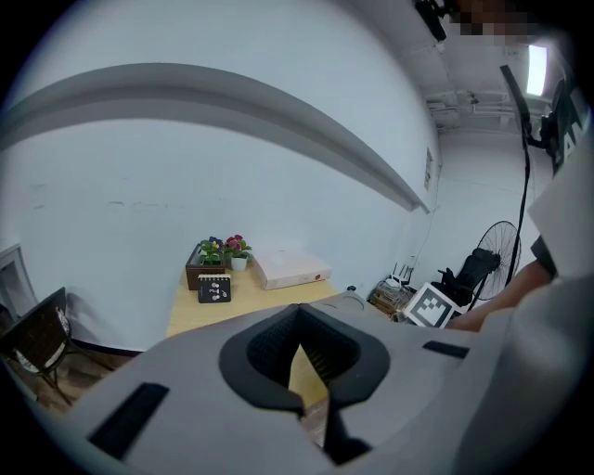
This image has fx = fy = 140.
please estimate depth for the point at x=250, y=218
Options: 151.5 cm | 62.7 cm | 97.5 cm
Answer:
62.7 cm
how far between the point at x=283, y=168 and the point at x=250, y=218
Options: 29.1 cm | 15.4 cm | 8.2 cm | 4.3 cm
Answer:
29.1 cm
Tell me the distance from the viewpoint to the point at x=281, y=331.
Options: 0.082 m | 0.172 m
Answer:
0.082 m
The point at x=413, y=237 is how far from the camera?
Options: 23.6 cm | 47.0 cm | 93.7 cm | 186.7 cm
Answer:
186.7 cm
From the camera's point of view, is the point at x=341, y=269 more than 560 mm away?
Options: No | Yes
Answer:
Yes
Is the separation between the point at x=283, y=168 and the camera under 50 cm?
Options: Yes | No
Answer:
No
